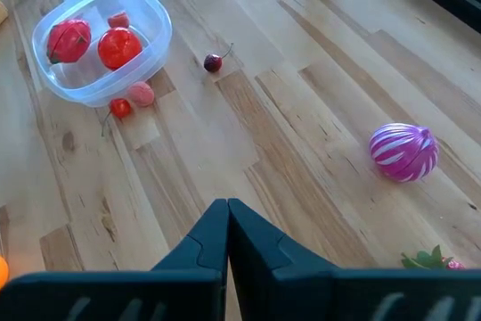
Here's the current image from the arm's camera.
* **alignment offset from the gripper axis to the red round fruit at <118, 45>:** Left 11.5 centimeters, up 6.6 centimeters
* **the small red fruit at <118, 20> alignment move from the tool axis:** Left 13.1 centimeters, up 10.1 centimeters
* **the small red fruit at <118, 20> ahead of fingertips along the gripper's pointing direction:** 37.4 centimeters
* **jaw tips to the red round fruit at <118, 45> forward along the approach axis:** 30.3 centimeters
